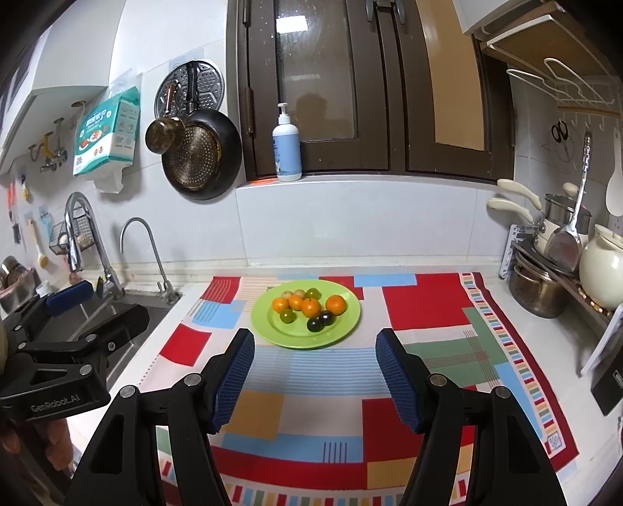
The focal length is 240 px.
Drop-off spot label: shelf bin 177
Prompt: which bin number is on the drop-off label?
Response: bin 177

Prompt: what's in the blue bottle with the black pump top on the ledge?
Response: The pump top on that bottle is white, not black, and I can't tell what's inside.

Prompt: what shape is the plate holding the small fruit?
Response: round

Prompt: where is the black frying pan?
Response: hanging on the tiled wall

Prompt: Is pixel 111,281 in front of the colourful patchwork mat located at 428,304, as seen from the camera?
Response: no

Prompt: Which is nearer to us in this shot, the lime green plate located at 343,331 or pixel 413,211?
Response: Looks like the lime green plate located at 343,331.

